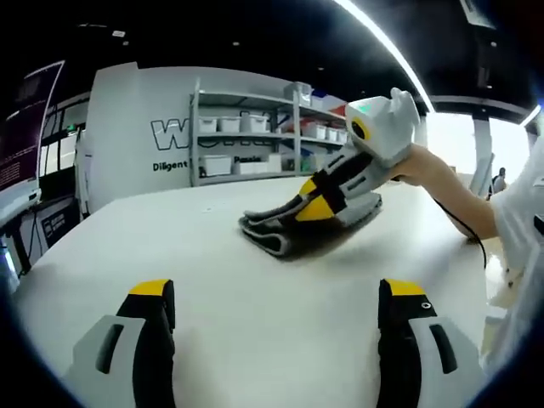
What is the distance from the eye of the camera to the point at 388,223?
344 millimetres

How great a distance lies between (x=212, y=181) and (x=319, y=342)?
2.282 m

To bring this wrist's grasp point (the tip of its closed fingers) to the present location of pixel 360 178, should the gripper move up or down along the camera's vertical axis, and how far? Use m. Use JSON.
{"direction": "up", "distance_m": 0.080}

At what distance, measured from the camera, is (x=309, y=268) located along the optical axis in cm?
21.2

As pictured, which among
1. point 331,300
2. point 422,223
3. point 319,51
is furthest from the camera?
point 319,51

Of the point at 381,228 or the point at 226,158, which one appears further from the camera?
the point at 226,158

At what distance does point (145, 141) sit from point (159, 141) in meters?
0.219

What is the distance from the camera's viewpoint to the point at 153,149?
6.844ft

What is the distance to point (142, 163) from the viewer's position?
6.638 ft

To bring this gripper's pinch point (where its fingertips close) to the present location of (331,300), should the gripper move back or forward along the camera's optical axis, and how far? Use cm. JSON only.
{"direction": "forward", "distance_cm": 2.6}

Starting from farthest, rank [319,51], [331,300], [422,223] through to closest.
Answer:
[319,51] > [422,223] > [331,300]

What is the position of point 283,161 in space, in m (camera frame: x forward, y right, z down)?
(3.172, 0.148, -0.736)

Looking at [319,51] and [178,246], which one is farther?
[319,51]

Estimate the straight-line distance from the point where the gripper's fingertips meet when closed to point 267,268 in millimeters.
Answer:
96

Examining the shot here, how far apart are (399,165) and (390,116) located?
68 mm

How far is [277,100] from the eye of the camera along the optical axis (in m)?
2.402

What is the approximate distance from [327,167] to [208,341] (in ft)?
0.802

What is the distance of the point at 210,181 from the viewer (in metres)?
2.174

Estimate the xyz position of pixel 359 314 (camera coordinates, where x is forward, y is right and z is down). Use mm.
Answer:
(126, 75, 99)

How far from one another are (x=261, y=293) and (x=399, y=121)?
22.8 centimetres

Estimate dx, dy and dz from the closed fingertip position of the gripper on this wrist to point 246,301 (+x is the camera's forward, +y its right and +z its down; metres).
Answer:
(0.031, -0.025, 0.045)

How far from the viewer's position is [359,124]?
169 millimetres

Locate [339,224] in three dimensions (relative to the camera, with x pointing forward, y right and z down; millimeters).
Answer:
(313, 117, 40)

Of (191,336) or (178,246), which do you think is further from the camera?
(178,246)

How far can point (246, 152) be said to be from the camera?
291.8cm

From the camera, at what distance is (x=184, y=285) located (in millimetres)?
171

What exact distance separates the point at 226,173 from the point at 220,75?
1775mm
